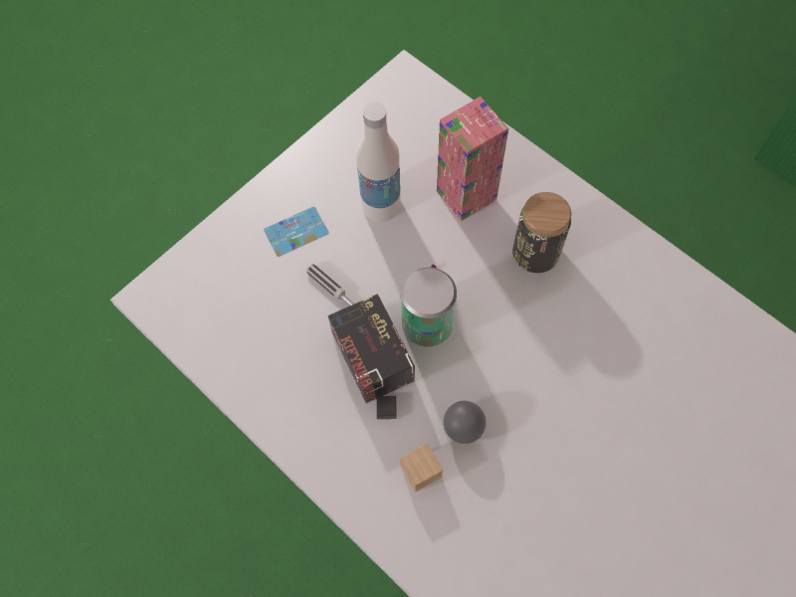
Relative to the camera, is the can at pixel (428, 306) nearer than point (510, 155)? yep
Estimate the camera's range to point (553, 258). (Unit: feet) I'd say 3.9 feet.
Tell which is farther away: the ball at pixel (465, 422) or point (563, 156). point (563, 156)
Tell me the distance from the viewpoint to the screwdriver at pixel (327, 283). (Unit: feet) About 4.0 feet.
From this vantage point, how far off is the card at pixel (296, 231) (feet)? It's about 4.1 feet away.
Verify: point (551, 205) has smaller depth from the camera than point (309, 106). yep
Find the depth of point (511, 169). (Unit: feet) I'd say 4.3 feet.
